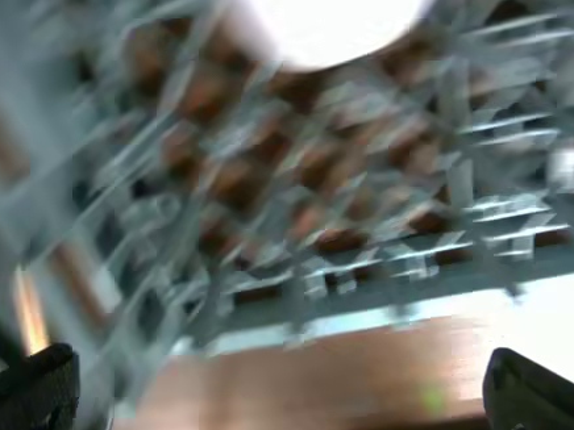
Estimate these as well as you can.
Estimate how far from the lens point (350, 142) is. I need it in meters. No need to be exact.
0.25 meters.

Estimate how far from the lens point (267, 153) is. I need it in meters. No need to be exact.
0.25 meters.

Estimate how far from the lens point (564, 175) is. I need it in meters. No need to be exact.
0.25 meters.

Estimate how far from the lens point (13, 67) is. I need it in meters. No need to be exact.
0.19 meters.

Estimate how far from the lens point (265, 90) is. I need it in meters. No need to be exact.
0.24 meters.

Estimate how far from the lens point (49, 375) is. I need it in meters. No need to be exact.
0.08 meters.

